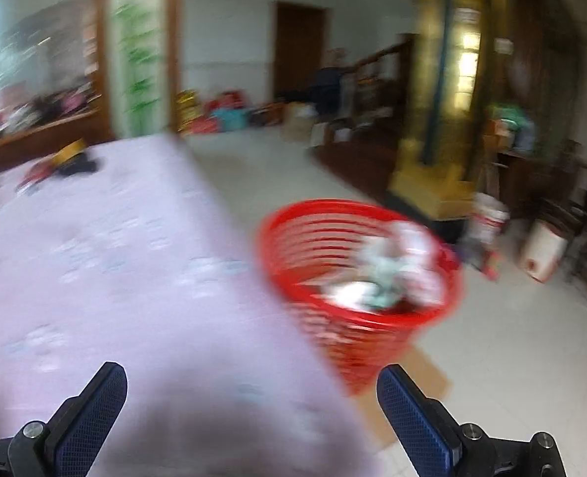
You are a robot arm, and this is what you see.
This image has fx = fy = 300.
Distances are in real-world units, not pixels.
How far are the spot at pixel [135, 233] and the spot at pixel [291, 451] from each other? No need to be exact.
Estimated: 31 cm.
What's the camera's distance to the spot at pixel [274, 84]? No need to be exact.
442 cm or so.
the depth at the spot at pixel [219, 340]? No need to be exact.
Approximately 21 cm.
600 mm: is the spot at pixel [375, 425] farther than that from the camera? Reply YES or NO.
NO
